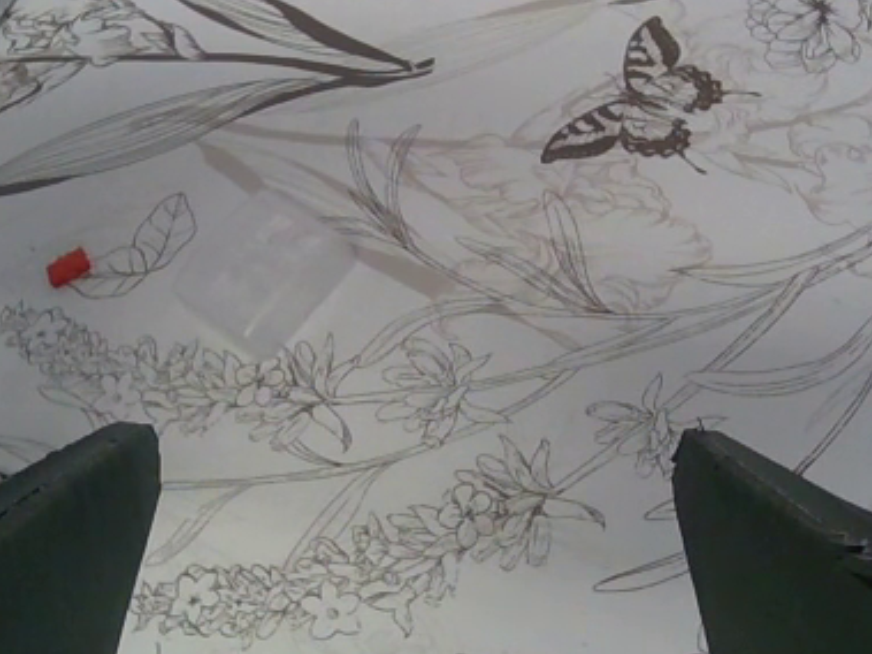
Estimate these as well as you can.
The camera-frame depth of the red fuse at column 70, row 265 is 15.9 inches.
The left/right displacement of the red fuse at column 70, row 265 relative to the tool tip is 6.1 inches left.
